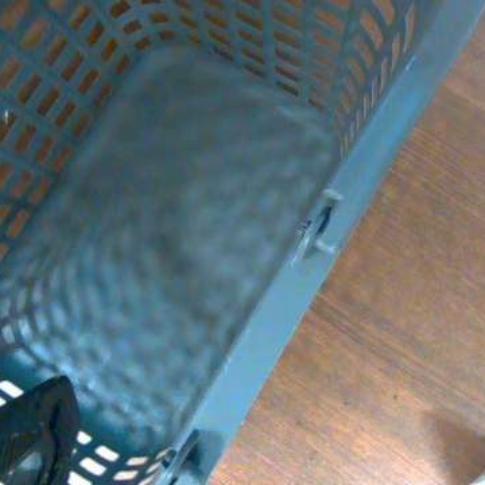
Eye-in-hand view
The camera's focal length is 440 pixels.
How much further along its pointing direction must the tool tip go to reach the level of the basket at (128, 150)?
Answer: Approximately 35.2 centimetres.
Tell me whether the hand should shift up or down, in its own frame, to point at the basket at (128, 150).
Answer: Move the gripper down.
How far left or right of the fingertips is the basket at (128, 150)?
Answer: Probably 16.5 centimetres to the left.
